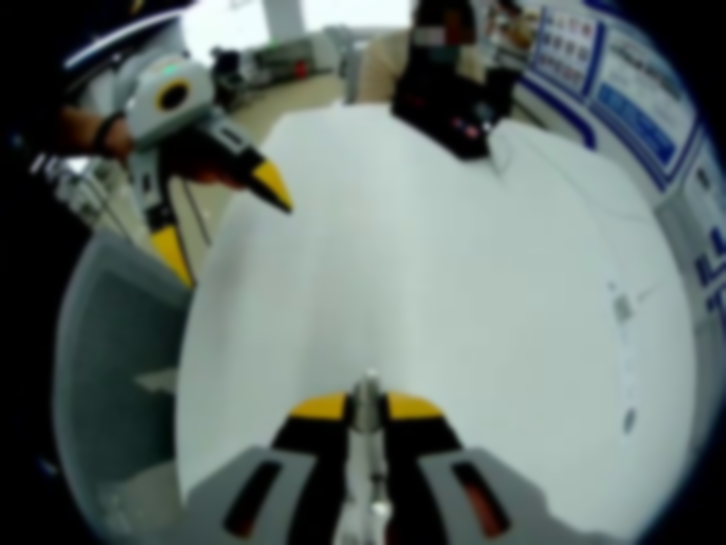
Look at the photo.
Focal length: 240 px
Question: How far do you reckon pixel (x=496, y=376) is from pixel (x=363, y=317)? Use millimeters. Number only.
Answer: 142

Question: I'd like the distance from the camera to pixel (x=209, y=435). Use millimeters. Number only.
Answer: 169

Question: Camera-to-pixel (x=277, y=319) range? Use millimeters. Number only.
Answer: 227

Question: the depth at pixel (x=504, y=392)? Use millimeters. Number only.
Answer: 182

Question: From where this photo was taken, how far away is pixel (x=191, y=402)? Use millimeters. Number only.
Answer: 184

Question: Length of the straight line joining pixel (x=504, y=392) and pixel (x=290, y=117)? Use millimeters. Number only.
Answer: 637

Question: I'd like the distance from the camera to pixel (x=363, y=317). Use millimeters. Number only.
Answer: 225

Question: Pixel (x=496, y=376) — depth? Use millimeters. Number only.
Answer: 190

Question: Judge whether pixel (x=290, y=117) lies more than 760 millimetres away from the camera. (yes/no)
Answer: No

